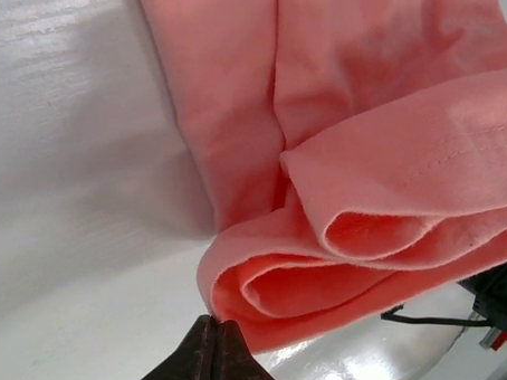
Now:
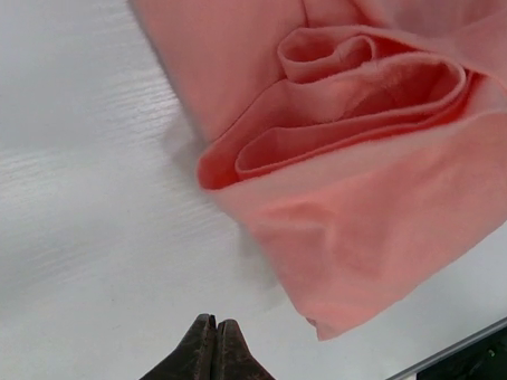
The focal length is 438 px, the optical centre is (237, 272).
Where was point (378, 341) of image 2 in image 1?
hidden
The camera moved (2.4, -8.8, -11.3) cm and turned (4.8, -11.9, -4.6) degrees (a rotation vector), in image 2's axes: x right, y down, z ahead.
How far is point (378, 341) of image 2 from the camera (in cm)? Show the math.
Match in image 1: hidden, so can't triangulate
Estimated depth ~ 39.6 cm
